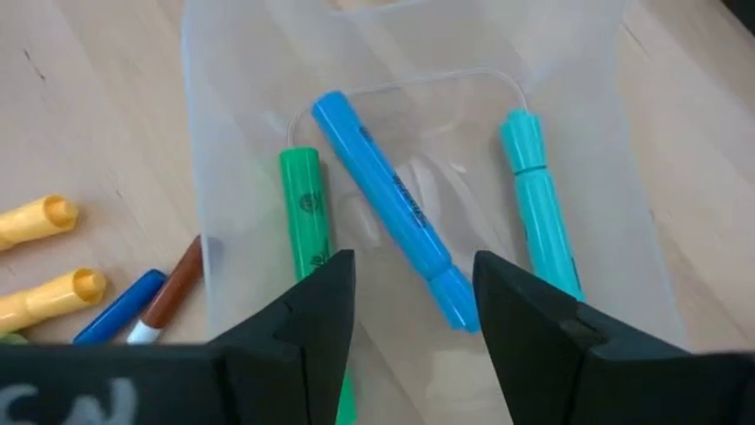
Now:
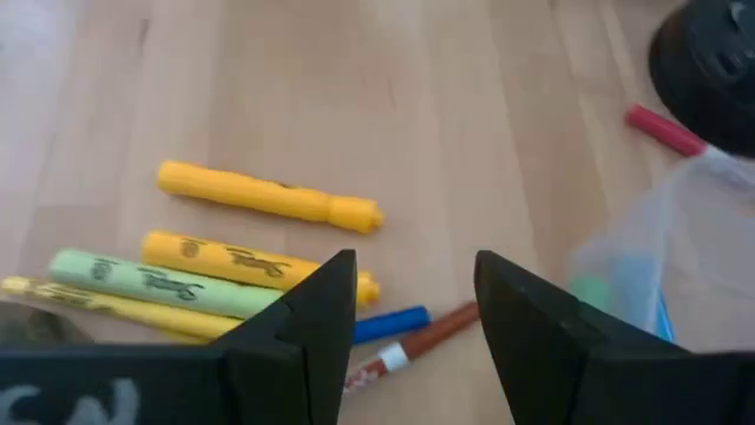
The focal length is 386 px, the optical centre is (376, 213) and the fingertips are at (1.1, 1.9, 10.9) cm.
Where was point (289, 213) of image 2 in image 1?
out of view
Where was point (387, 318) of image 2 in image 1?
[122, 297]
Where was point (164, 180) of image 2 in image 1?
out of view
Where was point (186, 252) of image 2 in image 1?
out of view
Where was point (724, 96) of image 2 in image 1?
out of view
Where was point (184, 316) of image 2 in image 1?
out of view
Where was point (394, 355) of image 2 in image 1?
[138, 334]
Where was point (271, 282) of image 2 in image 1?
out of view
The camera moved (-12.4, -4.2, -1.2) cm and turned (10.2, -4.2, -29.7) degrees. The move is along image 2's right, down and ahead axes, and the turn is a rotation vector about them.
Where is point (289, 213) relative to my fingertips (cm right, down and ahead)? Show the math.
Match in image 1: out of view, so can't triangulate
Depth ≈ 20.6 cm
Right of the camera = (x − centre x) × depth ÷ focal length = (289 − 376) × 20.6 ÷ 386 = -4.6 cm
Down from the camera = (y − centre y) × depth ÷ focal length = (213 − 213) × 20.6 ÷ 386 = 0.0 cm
Offset = (right, down, depth) − fingertips = (-4.6, 0.0, 20.6) − (1.1, 1.9, 10.9) = (-5.7, -1.9, 9.7) cm
Between the fingers? no
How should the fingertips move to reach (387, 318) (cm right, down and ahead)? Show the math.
Match in image 1: (122, 297)
Lens distortion: small
Corrected for the turn = (122, 297) rotated by (-10.2, 4.2, 29.7) degrees = (130, 233)
Disparity in x = 130 − 387 = -257 px
Pixels from centre = 130 − 376 = -246 px
Depth = (focal length × move right − pixels from centre × move ahead) ÷ disparity = (386 × (-12.4) − (-246) × (-1.2)) ÷ (-257) = (-4786.4 − 295.2) ÷ (-257) = -5081.6 ÷ (-257) = 19.8 cm
Right of the camera = (x − centre x) × depth ÷ focal length = (387 − 376) × 19.8 ÷ 386 = 0.6 cm
Down from the camera = (y − centre y) × depth ÷ focal length = (318 − 213) × 19.8 ÷ 386 = 5.4 cm
Offset = (right, down, depth) − fingertips = (0.6, 5.4, 19.8) − (1.1, 1.9, 10.9) = (-0.5, 3.5, 8.9) cm
Between the fingers? no
